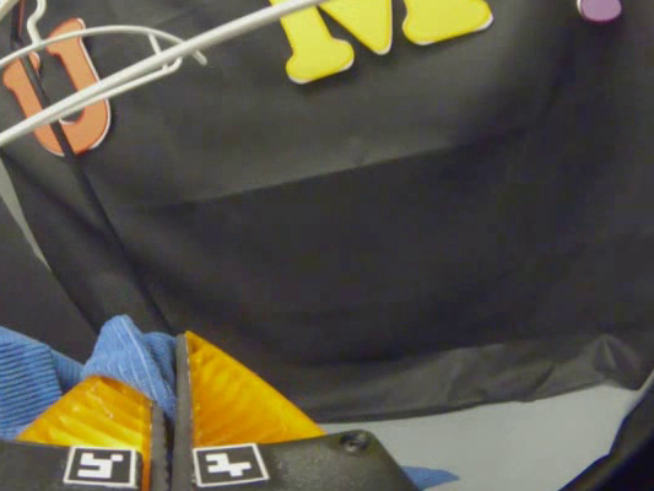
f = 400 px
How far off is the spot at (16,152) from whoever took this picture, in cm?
about 73.9 cm

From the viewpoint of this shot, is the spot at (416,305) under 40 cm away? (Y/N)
N

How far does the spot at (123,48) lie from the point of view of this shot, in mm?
about 568 mm

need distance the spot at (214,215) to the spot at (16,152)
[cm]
about 58.3 cm

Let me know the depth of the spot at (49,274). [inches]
about 33.8 in

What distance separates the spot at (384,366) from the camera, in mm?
about 991 mm

